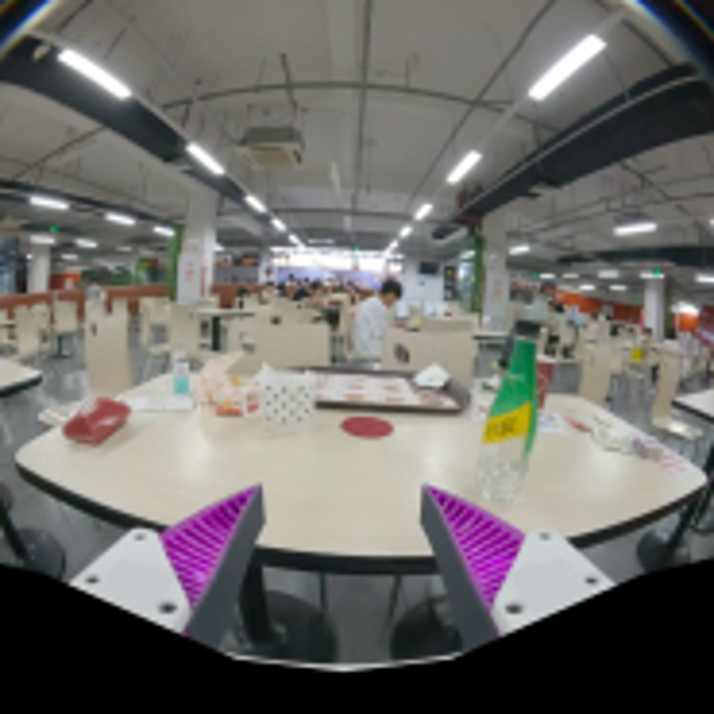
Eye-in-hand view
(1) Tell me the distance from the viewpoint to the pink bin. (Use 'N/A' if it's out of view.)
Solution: N/A
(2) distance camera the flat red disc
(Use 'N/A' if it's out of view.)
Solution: 0.6 metres
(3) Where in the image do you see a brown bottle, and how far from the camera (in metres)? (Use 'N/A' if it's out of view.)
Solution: N/A
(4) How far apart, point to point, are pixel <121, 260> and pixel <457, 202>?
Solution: 7.7 metres
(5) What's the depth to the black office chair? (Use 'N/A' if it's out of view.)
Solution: N/A
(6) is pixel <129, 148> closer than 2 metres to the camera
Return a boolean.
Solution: false
